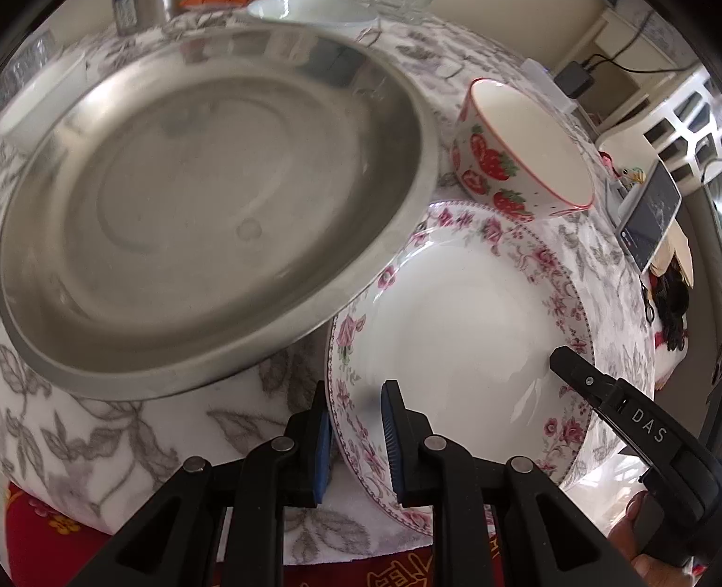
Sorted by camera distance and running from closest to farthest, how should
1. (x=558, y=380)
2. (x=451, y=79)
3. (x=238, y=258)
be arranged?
(x=238, y=258) → (x=558, y=380) → (x=451, y=79)

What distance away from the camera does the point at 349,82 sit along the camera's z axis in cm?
13.7

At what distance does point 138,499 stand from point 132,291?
0.110 m

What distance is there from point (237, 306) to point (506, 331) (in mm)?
146

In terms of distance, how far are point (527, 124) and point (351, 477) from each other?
0.278 metres

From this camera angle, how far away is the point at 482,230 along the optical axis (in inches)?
6.23

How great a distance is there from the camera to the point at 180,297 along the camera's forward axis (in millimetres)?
97

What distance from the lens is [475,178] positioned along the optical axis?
0.165 meters

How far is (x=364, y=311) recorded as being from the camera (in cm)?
13.3

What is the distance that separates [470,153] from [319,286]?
0.140 m

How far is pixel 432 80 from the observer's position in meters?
0.225

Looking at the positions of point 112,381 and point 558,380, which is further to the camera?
point 558,380

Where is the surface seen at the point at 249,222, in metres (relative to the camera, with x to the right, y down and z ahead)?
(-0.048, -0.031, 0.115)

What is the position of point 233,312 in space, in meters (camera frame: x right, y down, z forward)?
(-0.046, 0.006, 0.096)

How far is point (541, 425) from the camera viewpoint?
0.472 ft

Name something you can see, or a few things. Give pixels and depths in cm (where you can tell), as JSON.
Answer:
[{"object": "strawberry bowl", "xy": [520, 153]}, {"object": "steel plate", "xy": [206, 214], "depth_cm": 11.2}]

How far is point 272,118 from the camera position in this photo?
0.136 m
